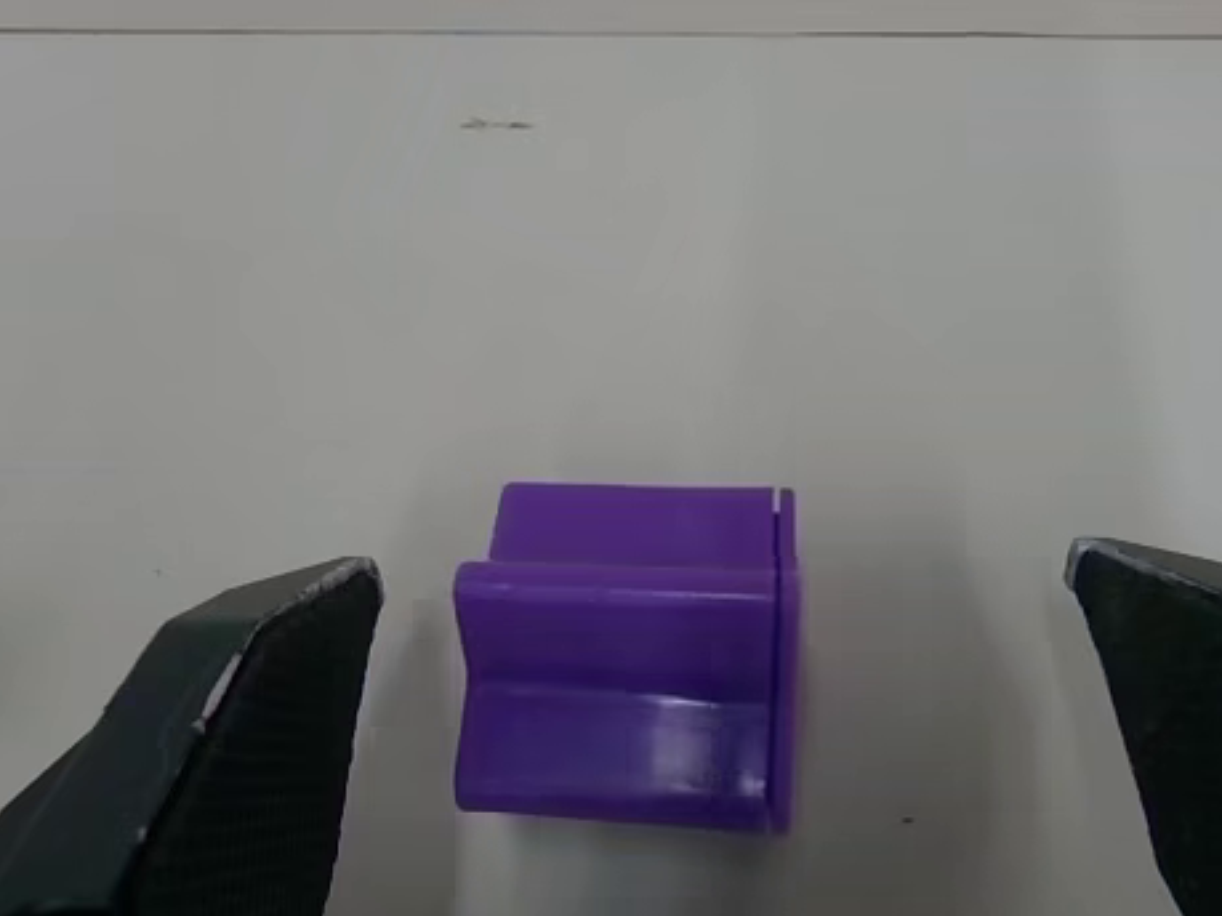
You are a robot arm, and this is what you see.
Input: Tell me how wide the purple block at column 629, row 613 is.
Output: Roughly 2.9 cm
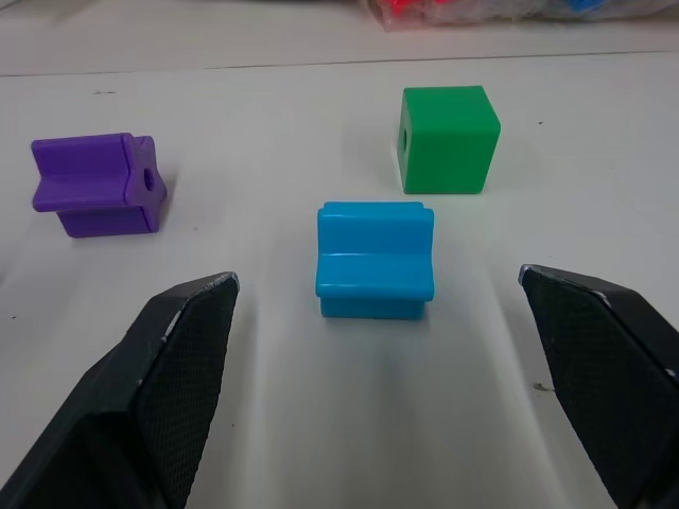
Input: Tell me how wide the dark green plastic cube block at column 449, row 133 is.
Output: Roughly 3.8 cm
